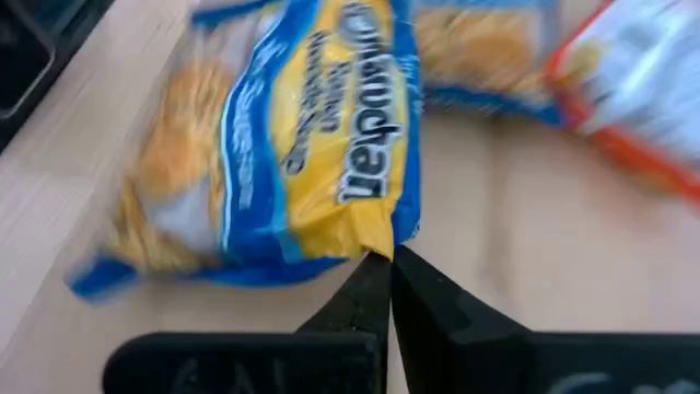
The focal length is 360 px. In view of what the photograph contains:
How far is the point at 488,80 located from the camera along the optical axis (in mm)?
164

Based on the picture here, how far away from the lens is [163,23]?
19.6 centimetres

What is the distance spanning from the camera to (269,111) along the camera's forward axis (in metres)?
0.117

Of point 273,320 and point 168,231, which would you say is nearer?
point 168,231

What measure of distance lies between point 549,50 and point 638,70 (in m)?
0.049

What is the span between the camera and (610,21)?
0.655 ft

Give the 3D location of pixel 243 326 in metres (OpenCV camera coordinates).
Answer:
(-0.041, 0.049, 0.135)

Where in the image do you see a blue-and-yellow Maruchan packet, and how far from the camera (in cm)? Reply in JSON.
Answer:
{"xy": [296, 164], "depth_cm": 10.5}

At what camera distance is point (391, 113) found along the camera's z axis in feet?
0.357

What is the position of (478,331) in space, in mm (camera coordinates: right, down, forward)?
(21, 21, 57)

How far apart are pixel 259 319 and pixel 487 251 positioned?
10.3 centimetres

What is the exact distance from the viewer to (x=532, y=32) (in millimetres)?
169

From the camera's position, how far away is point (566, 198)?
0.180 m

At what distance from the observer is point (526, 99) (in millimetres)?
167

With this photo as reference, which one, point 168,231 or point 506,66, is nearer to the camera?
point 168,231

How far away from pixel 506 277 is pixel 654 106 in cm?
11.2

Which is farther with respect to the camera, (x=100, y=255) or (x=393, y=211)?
(x=100, y=255)

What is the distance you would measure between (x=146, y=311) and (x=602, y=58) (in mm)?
244
